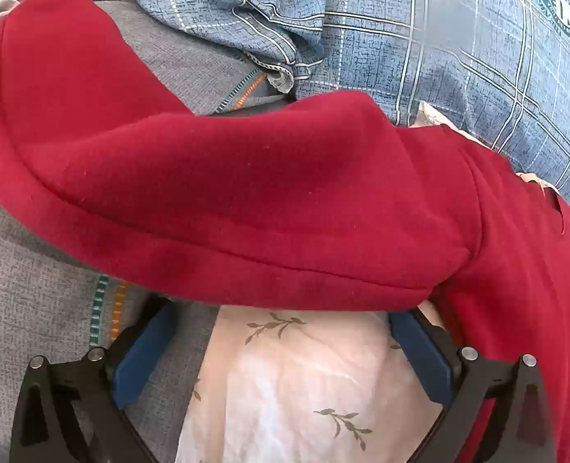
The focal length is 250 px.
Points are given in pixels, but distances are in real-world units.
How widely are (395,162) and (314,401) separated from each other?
117 millimetres

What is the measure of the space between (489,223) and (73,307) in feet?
0.66

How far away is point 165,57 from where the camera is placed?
123 millimetres

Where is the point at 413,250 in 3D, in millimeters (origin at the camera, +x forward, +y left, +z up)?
(95, -54, -8)

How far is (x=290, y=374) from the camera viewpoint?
8.8 cm

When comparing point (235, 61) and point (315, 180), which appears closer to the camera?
point (315, 180)

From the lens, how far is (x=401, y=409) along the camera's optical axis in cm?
7.6

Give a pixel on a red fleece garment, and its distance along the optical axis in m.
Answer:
(222, 188), 0.076 m

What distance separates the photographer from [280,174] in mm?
85

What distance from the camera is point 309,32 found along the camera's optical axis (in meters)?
0.18

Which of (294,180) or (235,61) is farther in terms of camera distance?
(235,61)

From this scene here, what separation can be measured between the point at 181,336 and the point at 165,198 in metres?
0.07

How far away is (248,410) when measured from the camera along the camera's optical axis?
0.08 m

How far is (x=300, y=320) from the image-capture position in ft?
0.34

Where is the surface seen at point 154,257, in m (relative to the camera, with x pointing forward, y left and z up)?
(0.071, 0.041, -0.008)

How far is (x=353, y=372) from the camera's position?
87 mm

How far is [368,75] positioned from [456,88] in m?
0.10

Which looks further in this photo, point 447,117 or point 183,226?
point 447,117
